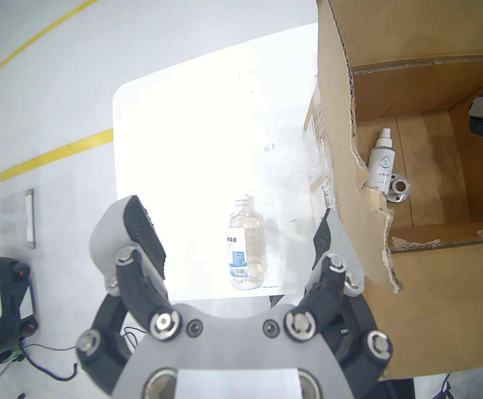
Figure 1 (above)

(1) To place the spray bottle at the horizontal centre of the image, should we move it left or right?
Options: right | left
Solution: left
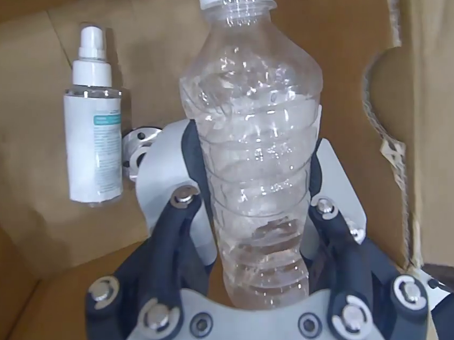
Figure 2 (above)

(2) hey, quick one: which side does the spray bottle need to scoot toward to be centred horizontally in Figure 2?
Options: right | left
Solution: right
